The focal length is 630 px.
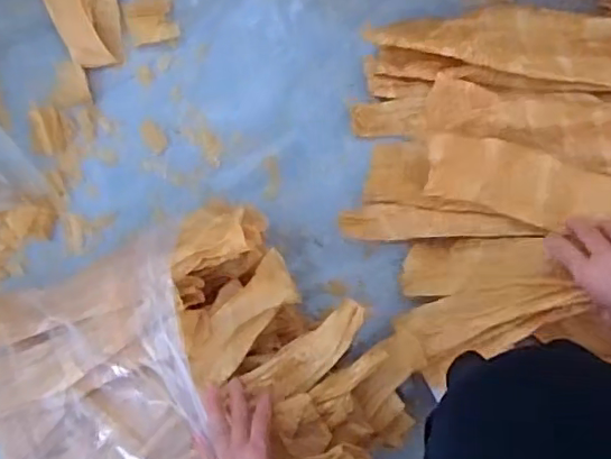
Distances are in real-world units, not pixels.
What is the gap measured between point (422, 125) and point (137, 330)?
14.41 inches

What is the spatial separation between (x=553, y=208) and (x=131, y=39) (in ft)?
1.703

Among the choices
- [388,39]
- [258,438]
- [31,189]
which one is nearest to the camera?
[258,438]

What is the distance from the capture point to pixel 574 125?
63.0 centimetres

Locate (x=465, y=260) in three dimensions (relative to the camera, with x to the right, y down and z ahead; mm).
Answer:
(168, 34, 656)

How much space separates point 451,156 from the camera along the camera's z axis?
2.127 ft

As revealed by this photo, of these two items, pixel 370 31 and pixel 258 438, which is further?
pixel 370 31

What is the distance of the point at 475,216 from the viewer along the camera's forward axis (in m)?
0.654

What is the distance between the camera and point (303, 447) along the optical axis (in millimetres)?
576

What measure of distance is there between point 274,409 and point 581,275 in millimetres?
303

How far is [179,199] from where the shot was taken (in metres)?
0.733

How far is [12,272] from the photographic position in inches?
30.34

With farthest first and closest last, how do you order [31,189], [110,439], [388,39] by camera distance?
[31,189]
[388,39]
[110,439]

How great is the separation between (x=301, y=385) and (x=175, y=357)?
124mm

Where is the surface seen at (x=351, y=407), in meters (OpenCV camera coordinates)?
(0.043, 0.169, 0.580)

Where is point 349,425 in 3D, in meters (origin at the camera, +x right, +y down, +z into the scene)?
(0.042, 0.191, 0.593)

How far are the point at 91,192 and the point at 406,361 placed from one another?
16.84 inches

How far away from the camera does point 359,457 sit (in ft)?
1.836

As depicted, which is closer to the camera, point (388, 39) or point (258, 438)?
point (258, 438)

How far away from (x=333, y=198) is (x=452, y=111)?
0.159m

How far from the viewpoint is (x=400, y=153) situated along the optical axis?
0.704 meters

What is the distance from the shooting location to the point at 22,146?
29.84 inches
